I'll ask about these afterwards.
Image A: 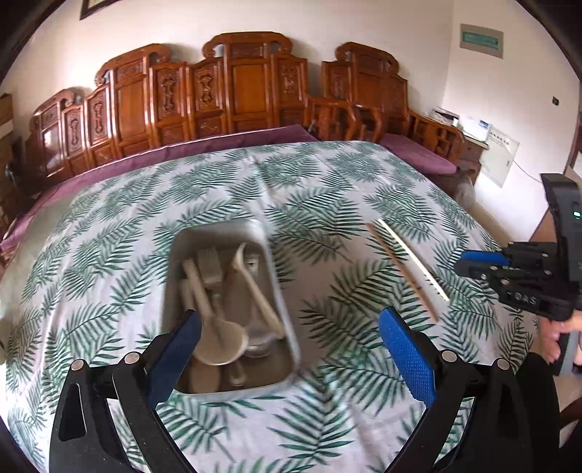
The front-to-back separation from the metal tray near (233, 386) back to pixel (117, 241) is 14 cm.
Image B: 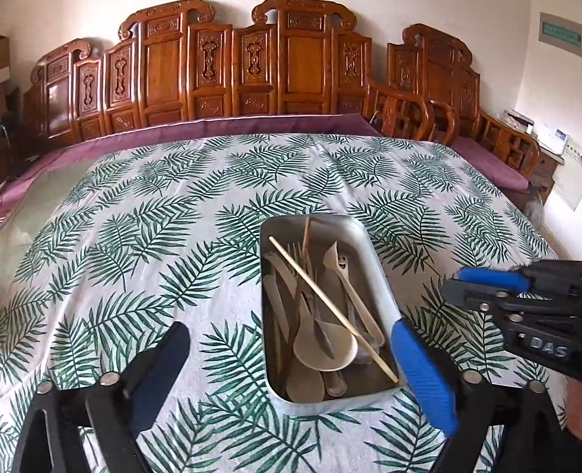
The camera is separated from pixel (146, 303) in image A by 25 cm.
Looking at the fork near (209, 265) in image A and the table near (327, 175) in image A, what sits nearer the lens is the fork.
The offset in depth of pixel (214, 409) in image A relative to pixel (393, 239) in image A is -19 cm.
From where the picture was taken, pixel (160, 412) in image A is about 15 cm away.
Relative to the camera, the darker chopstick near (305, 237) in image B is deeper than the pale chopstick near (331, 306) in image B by 5 cm.
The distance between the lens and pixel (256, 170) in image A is 51 cm.
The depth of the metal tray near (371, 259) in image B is 28 cm.
